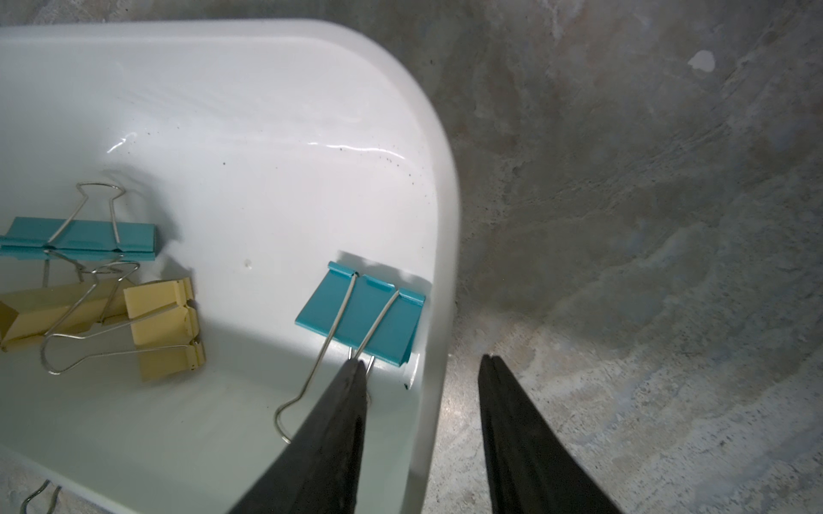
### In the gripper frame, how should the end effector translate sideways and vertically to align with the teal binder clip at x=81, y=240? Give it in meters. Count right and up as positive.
(-0.193, 0.021)

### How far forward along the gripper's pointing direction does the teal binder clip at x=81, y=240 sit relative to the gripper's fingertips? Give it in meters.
0.089

